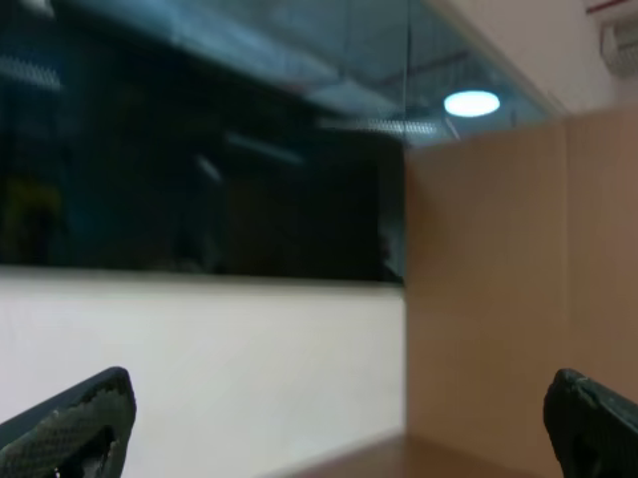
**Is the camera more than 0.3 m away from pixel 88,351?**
Yes

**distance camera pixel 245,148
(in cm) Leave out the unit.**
87.8

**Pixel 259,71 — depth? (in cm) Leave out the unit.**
91.5

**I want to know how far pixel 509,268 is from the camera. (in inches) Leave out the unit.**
38.9

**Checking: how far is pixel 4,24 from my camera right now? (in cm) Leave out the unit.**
60.6

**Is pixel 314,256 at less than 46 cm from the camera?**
No

